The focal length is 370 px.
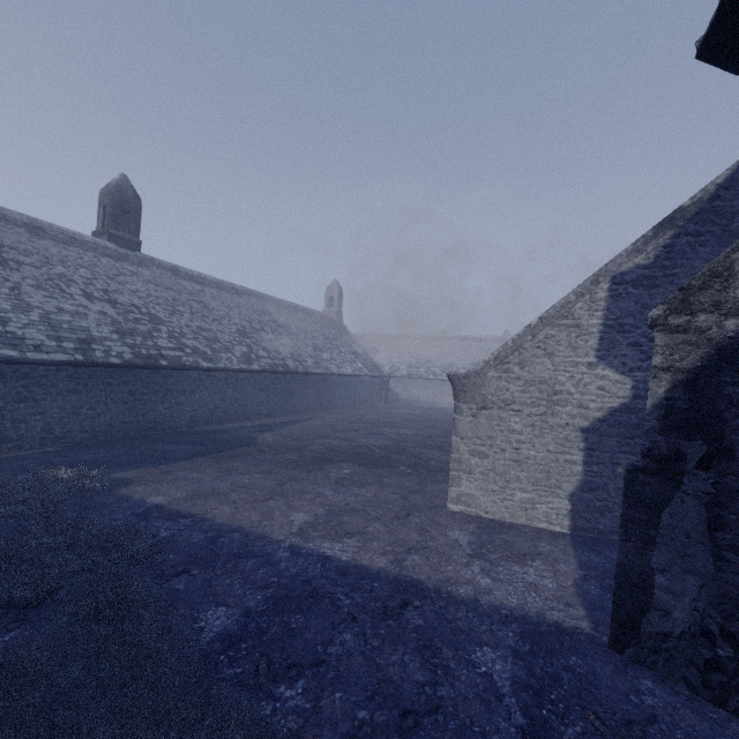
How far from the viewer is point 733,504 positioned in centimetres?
378

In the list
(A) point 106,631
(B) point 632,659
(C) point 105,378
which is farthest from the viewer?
(C) point 105,378

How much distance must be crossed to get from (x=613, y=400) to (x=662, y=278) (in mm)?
2624

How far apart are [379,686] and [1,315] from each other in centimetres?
1521

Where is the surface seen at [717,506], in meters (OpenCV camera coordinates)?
(3.64, 1.43, 3.87)

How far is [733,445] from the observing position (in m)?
3.79

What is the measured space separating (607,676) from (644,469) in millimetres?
2317

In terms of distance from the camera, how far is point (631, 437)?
7613 millimetres

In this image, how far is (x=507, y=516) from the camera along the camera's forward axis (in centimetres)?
841

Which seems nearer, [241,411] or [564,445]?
[564,445]

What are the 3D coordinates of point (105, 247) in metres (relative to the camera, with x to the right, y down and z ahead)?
(-13.72, -6.34, 19.22)

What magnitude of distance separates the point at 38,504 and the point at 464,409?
8.76 metres

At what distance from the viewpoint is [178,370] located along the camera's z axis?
53.6 feet

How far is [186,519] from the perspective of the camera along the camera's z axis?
7.43 meters

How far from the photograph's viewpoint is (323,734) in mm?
3229

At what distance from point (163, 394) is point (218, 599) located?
13.0 meters

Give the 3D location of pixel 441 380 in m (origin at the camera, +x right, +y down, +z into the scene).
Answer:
(8.87, 1.35, 45.44)

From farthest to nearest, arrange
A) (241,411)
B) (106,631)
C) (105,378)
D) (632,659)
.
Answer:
1. (241,411)
2. (105,378)
3. (632,659)
4. (106,631)

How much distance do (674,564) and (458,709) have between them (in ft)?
9.24

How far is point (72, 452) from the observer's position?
38.9 ft

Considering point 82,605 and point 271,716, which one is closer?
point 271,716

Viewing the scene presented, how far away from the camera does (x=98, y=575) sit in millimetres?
5020

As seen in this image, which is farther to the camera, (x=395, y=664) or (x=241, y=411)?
(x=241, y=411)
